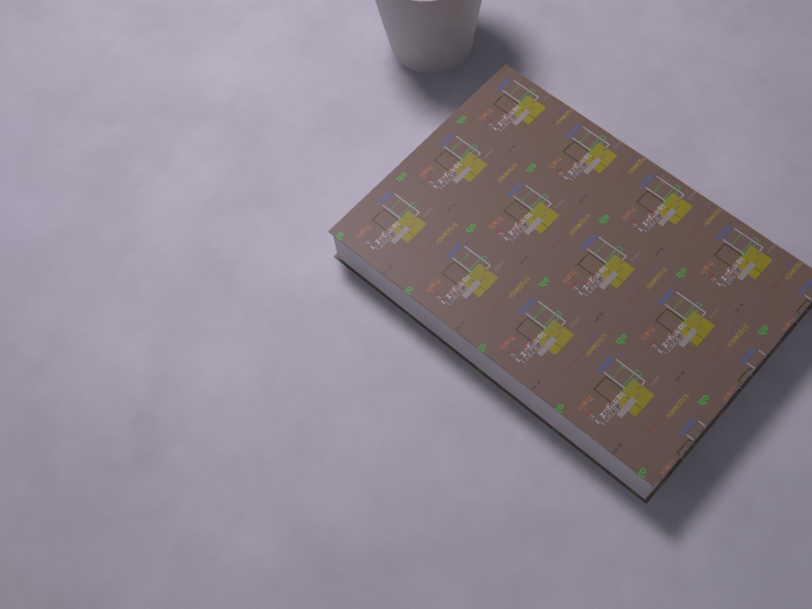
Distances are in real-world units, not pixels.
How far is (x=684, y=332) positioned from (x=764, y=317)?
0.153ft

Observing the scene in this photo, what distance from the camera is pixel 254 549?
65.4cm

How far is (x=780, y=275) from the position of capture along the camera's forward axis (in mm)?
679

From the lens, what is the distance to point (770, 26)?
0.802m

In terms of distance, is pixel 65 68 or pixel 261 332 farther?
pixel 65 68

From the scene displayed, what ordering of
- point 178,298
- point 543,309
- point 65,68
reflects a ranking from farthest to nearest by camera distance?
point 65,68 > point 178,298 > point 543,309

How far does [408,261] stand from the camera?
2.284 feet

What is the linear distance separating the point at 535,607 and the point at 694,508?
0.346ft

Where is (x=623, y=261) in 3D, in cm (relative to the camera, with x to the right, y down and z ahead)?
(12.8, -2.5, 68.8)

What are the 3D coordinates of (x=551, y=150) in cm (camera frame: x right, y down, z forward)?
(9.0, -9.6, 72.7)

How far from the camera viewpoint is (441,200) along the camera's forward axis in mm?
715

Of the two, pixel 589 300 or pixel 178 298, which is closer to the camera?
pixel 589 300

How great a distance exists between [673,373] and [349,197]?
23.8 centimetres

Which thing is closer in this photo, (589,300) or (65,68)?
(589,300)

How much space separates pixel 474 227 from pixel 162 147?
0.226m

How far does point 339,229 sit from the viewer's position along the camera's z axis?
70.9 cm

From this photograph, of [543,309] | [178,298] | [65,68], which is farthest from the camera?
[65,68]

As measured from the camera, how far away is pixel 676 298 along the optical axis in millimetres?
676

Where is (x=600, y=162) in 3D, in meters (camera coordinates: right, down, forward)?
(0.120, -0.087, 0.721)

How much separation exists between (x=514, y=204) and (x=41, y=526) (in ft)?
1.096

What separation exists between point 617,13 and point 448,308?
27.4 centimetres

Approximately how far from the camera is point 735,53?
793mm

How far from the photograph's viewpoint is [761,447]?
66.5 cm
